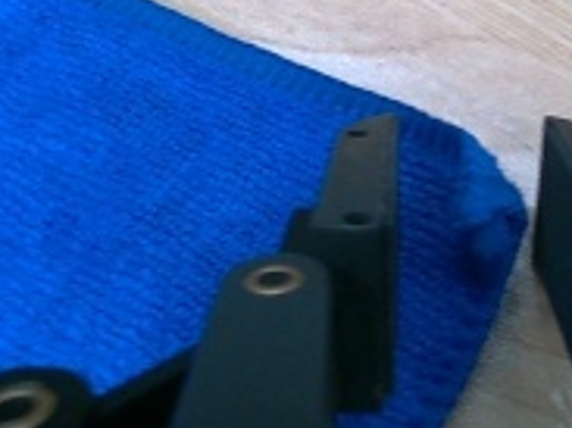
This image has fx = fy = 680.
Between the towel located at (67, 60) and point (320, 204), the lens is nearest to point (320, 204).
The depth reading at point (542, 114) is 116 millimeters.
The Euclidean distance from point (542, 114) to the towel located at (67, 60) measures 89 millimeters.
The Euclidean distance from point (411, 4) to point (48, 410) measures 99 millimeters.
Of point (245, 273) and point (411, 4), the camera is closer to point (245, 273).
